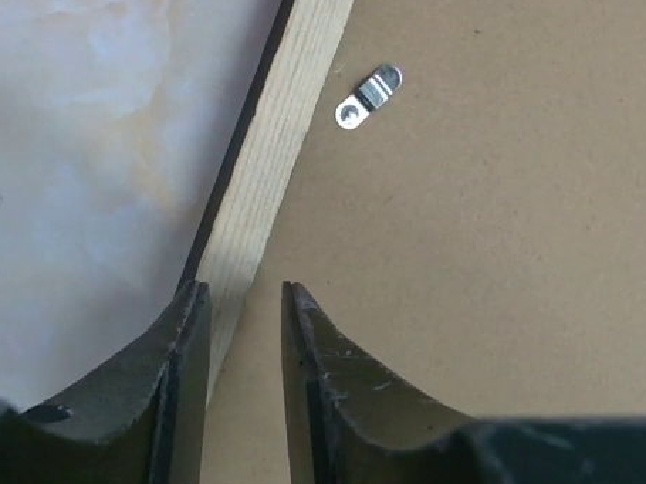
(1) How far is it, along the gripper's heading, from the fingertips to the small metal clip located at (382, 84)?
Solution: roughly 66 millimeters
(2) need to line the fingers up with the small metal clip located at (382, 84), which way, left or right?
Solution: right
